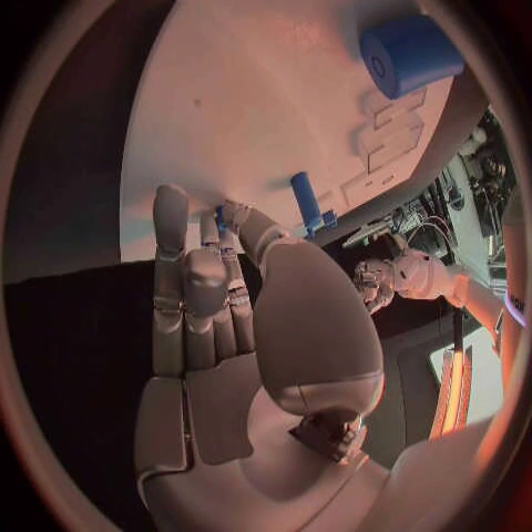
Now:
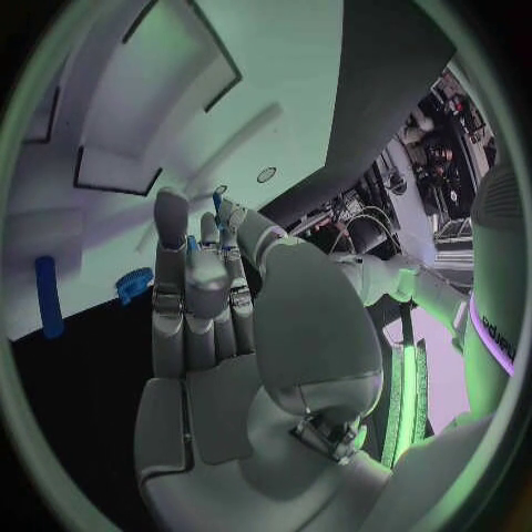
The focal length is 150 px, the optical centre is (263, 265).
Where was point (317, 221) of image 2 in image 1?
[376, 230]
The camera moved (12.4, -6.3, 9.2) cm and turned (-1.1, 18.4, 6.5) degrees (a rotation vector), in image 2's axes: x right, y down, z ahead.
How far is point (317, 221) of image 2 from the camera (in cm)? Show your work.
Same point in image 1: (376, 230)
Lens distortion: too large to triangulate
Estimated depth ≈ 159.0 cm
